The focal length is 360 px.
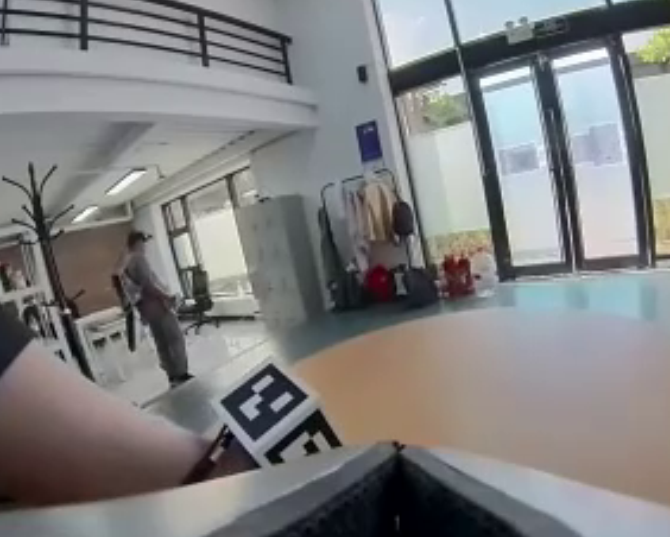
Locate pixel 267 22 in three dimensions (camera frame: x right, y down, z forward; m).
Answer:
(-0.930, -3.028, 4.026)

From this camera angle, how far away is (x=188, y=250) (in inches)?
248.25

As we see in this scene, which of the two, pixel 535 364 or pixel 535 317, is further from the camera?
pixel 535 317

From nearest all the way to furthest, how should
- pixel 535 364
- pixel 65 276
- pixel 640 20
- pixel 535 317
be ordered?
pixel 535 364 < pixel 535 317 < pixel 640 20 < pixel 65 276

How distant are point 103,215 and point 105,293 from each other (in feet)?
4.430

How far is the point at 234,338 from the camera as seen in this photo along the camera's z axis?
4.483 m

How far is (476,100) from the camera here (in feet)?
11.079

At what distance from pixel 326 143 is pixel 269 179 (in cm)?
108.3

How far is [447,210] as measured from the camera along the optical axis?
12.706 feet

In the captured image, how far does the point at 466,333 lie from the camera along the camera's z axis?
0.813 m

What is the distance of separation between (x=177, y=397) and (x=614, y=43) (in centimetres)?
510.2

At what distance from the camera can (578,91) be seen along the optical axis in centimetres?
276.7

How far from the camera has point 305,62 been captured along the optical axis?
4119 mm

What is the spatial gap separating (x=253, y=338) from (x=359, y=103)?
2.959 m

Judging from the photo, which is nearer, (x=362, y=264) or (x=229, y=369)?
(x=229, y=369)

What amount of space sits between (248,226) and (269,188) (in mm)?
607

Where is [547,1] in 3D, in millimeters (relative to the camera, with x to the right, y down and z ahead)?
(1979, -2682, 2666)

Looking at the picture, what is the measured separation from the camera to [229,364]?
352.0 centimetres

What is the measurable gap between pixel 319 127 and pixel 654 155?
3.654 metres

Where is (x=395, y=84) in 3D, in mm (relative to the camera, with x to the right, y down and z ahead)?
(640, -2115, 3822)

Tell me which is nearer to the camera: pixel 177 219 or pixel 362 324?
pixel 362 324

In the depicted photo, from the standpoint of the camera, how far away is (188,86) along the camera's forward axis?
3.004m

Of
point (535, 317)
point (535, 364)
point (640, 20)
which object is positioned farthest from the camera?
point (640, 20)
